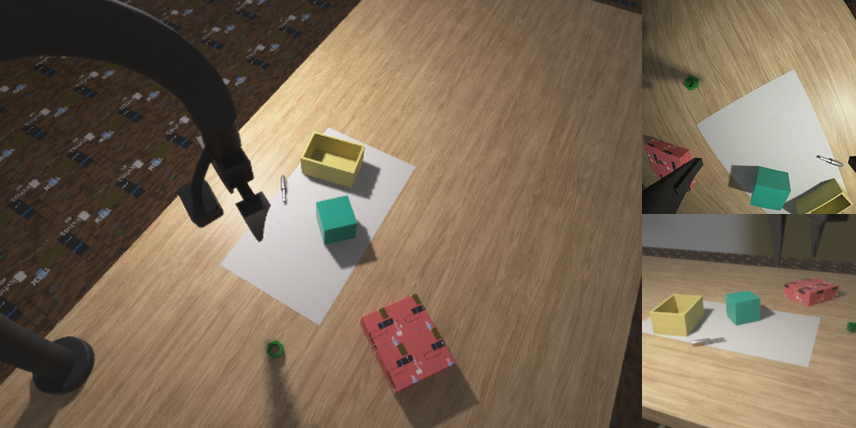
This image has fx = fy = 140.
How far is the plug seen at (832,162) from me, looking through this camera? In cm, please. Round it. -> 23cm
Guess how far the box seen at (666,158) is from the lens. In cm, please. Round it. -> 27cm
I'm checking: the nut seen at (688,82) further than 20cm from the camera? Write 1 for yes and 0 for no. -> 1
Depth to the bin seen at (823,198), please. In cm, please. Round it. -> 22cm
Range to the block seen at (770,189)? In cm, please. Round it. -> 21cm
